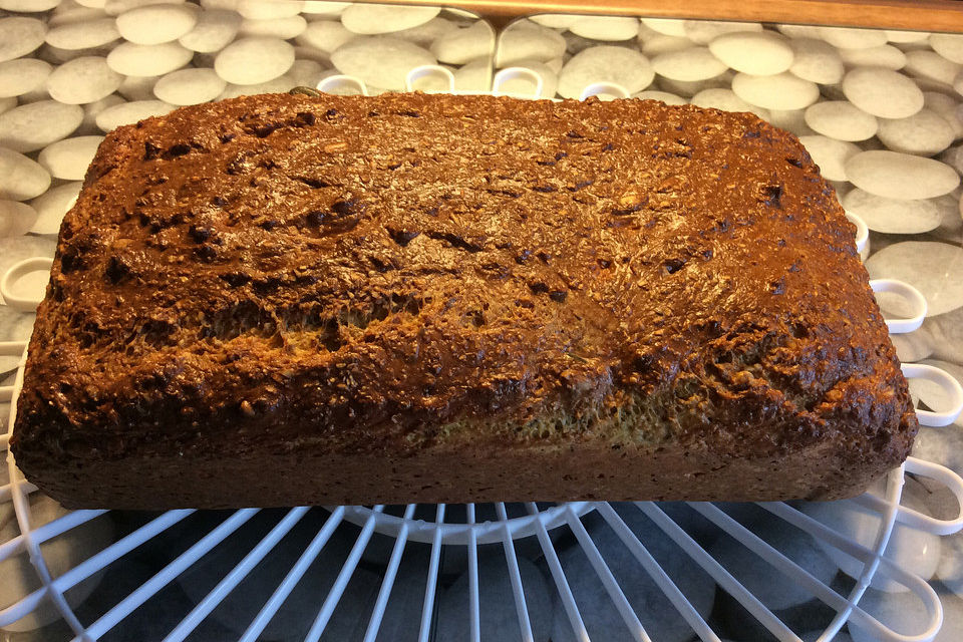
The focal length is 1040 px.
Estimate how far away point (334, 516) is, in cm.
34.7
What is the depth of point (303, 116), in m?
0.363
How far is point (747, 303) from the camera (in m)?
0.320
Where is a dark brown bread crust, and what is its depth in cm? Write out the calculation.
Location: (453, 312)
Opposite edges: (39, 312), (875, 312)
Size in the image = 875 - 39 = 836 px
Actual size ≈ 26.0 cm
Distance from the camera = focal length × actual size / size in the image = 1040 × 26.0 / 836 = 32.3 cm
